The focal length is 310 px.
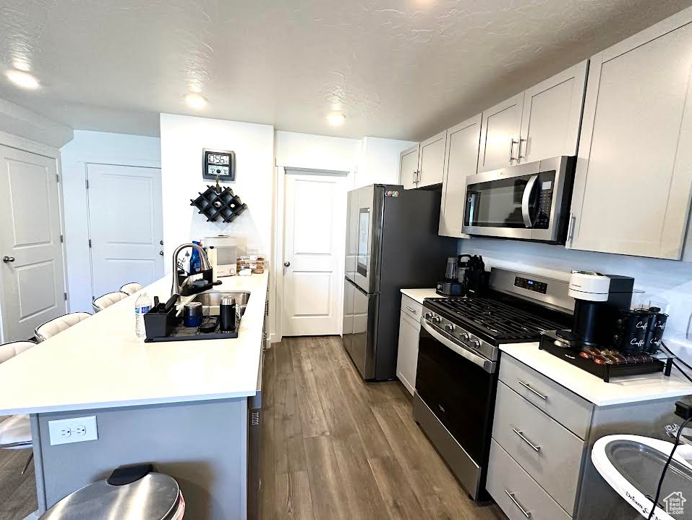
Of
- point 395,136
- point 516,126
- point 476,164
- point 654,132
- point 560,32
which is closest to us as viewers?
point 654,132

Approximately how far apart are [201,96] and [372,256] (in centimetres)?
191

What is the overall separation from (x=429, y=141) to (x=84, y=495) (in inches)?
121

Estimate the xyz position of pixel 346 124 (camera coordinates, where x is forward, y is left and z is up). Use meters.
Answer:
(3.03, -0.01, 1.34)

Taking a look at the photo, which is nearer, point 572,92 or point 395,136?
point 572,92

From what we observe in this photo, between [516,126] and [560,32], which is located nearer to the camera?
[560,32]

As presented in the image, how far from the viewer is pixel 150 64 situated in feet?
6.41

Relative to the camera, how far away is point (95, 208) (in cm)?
379

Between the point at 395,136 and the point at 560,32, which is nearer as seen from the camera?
the point at 560,32

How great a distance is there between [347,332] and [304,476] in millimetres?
1737

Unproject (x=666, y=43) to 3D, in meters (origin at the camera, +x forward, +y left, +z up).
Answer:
(1.17, -1.22, 0.82)

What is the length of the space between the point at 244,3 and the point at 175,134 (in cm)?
198

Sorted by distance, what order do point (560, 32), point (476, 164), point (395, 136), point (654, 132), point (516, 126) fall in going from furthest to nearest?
point (395, 136) > point (476, 164) > point (516, 126) > point (560, 32) > point (654, 132)

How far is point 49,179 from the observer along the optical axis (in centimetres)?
351

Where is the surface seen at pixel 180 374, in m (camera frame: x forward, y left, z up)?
(1.10, 0.59, -0.41)

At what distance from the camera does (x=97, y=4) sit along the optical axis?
141cm

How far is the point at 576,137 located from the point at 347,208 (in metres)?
2.34

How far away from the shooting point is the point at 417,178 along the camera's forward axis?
3.08m

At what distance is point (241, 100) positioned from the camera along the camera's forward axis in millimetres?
2515

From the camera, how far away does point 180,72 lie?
2.05m

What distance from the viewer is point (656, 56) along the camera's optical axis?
3.92 ft

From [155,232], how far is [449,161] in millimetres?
3619

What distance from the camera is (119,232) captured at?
3832 mm
